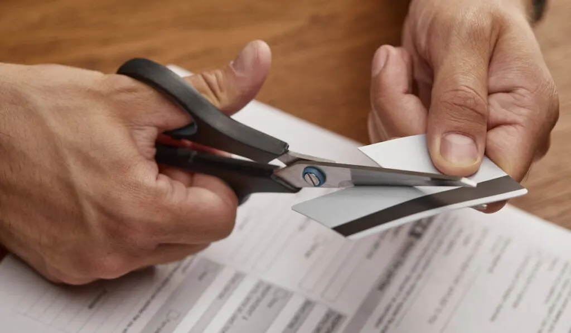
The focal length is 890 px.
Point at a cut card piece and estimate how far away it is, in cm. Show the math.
Position in the image: (403, 199)
Endpoints: (292, 208), (518, 183)
Apparent size = √((518 - 292)² + (208 - 183)²) = 227 px
Actual size ≈ 8.9 cm
Distance from the camera = focal length · actual size / apparent size = 890 · 8.9 / 227 = 34.9 cm
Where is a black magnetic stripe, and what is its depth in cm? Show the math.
Position in the image: (429, 203)
Endpoints: (333, 229), (518, 183)
Apparent size = √((518 - 333)² + (229 - 183)²) = 191 px
Actual size ≈ 7.3 cm
Distance from the camera = focal length · actual size / apparent size = 890 · 7.3 / 191 = 34.0 cm
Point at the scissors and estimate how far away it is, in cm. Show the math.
Position in the image: (254, 149)
Endpoints: (117, 72), (474, 184)
Apparent size = √((474 - 117)² + (184 - 72)²) = 374 px
Actual size ≈ 16.6 cm
Distance from the camera = focal length · actual size / apparent size = 890 · 16.6 / 374 = 39.5 cm
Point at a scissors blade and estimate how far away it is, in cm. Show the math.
Position in the image: (361, 175)
Endpoints: (275, 172), (475, 184)
Apparent size = √((475 - 275)² + (184 - 172)²) = 200 px
Actual size ≈ 8.1 cm
Distance from the camera = focal length · actual size / apparent size = 890 · 8.1 / 200 = 36.0 cm
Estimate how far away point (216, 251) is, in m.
0.441
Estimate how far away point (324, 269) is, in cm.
43.1
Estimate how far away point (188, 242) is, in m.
0.404
